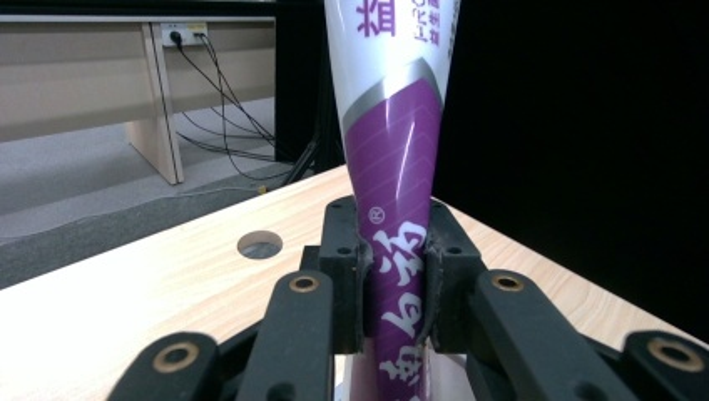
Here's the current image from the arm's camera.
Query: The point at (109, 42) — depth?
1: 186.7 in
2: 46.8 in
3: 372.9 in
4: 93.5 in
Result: 2: 46.8 in
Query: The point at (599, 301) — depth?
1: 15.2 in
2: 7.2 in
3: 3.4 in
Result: 1: 15.2 in
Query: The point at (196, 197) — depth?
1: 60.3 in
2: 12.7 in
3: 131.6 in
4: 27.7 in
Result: 1: 60.3 in
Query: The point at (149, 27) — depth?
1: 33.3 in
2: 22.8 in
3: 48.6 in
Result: 3: 48.6 in
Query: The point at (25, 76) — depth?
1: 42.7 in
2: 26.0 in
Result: 1: 42.7 in
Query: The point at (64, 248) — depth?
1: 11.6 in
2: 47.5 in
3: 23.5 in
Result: 2: 47.5 in
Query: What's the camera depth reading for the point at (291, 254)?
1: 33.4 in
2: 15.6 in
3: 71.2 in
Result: 2: 15.6 in
